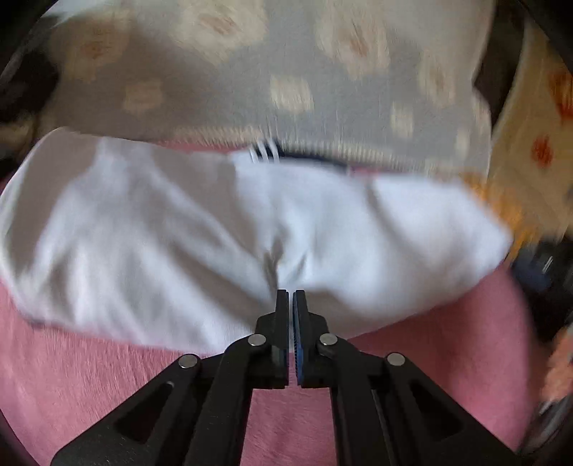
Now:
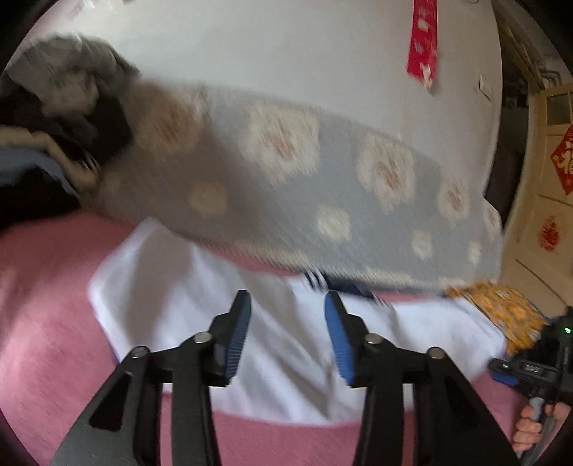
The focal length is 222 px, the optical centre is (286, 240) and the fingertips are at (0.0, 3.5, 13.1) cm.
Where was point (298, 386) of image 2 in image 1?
[213, 289]
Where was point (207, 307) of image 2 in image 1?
[98, 197]
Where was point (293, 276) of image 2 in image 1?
[239, 151]
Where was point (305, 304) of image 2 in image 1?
[248, 178]
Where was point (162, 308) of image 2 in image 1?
[48, 216]
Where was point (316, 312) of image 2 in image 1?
[261, 185]
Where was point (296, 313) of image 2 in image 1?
[233, 189]
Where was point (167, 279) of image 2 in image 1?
[60, 181]
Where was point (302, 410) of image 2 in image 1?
[223, 330]
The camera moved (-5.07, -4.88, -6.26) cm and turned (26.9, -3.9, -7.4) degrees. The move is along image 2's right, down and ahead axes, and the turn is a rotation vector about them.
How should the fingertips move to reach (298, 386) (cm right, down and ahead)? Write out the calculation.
Same point in image 1: (213, 289)
Lens distortion: noticeable, but triangulation still works here
Corrected for the turn = (213, 289) rotated by (-26.9, 3.9, 7.4) degrees = (199, 406)
Shift in x = 199 - 298 = -99 px
Pixels from centre = 199 - 286 = -87 px
Depth = (focal length * move right - pixels from centre * move ahead) / shift = (222 * (-5.07) - (-87) * (-6.26)) / (-99) = (-1125.54 - 544.62) / (-99) = -1670.16 / (-99) = 16.9 cm
Right of the camera: about 1.1 cm
Down from the camera: about 13.2 cm
Offset = (right, down, depth) - fingertips = (1.1, 13.2, 16.9) - (0.0, 3.5, 13.1) = (1.1, 9.7, 3.8) cm
Between the fingers? no
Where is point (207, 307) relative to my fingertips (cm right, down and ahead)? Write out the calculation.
Same point in image 1: (98, 197)
Lens distortion: too large to triangulate
Estimated depth: about 18.3 cm
Right of the camera: about -7.0 cm
Down from the camera: about 6.0 cm
Offset = (right, down, depth) - fingertips = (-7.0, 6.0, 18.3) - (0.0, 3.5, 13.1) = (-7.0, 2.5, 5.2) cm
Between the fingers? no
